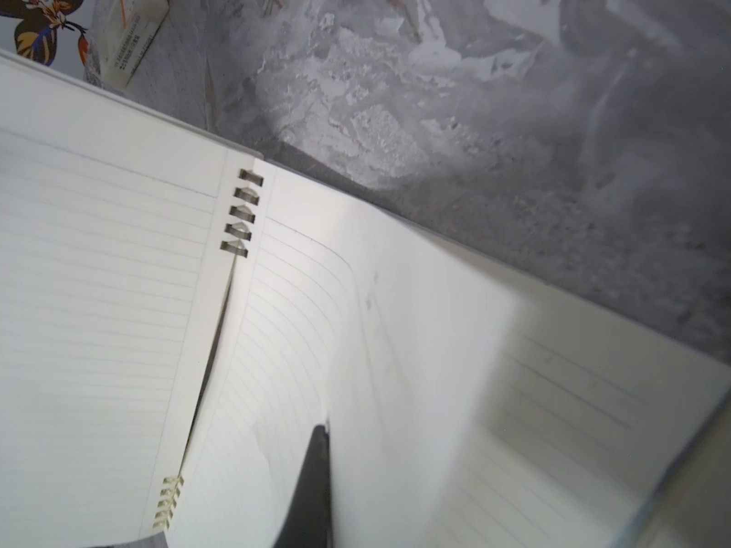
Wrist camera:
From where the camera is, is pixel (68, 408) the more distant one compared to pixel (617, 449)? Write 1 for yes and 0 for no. 1
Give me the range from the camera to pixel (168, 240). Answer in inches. 5.3 inches.
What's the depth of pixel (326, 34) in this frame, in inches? 5.8 inches.
